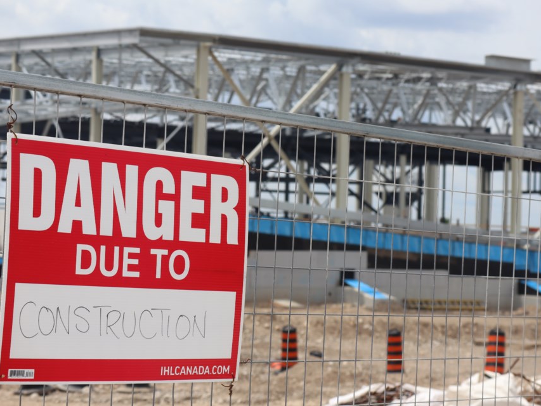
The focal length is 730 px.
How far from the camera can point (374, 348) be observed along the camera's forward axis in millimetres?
15083

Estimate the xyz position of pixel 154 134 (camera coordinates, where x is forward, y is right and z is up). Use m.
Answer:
(28.94, -4.59, 2.72)

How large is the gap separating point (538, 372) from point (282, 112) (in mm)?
9207

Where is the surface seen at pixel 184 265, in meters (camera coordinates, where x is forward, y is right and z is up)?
(3.45, -0.40, -0.29)

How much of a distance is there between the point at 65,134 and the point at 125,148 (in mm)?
30545

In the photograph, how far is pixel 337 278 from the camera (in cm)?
2169

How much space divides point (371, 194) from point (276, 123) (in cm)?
3424

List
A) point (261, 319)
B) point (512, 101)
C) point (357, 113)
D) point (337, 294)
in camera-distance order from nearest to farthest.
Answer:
1. point (261, 319)
2. point (337, 294)
3. point (512, 101)
4. point (357, 113)

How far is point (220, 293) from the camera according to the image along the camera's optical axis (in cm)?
355

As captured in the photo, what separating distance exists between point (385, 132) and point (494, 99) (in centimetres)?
3587

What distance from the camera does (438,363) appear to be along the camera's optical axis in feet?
45.2

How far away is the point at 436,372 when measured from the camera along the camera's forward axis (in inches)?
504

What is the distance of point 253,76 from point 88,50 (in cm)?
907

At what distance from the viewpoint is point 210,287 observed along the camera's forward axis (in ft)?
11.5

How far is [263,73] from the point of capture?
29.0 m

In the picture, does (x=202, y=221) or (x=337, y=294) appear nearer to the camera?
(x=202, y=221)

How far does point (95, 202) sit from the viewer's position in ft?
10.7

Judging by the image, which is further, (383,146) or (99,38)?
(383,146)

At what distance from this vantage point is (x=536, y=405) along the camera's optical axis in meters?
6.63

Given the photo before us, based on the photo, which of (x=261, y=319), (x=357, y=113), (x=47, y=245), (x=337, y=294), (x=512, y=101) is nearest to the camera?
(x=47, y=245)

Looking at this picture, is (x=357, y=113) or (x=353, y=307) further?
(x=357, y=113)

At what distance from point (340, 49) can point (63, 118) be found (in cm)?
1164

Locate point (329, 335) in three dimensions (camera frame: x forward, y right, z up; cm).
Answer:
(1640, 133, -299)
